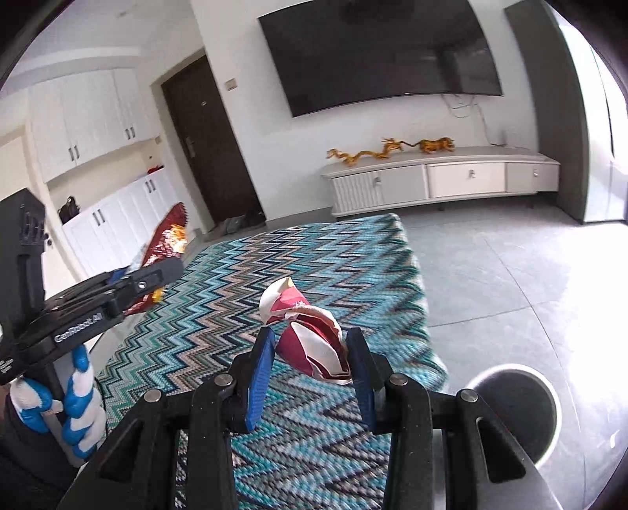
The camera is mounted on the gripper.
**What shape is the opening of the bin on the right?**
The bin's opening is round.

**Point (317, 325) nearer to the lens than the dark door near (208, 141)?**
Yes

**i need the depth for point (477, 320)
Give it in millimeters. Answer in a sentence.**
The distance between the camera and point (477, 320) comes out to 730 mm.

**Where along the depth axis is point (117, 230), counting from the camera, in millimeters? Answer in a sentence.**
From where the picture was taken, point (117, 230) is about 1569 mm away.

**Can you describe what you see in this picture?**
Two grippers are in a tilted room with a zigzag-patterned surface, one holding a crumpled pink and white item and the other a shiny red packet, with a TV, a low cabinet, white cupboards and a bin around them.

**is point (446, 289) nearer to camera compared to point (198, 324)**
No

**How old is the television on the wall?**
Can't tell from the photo.

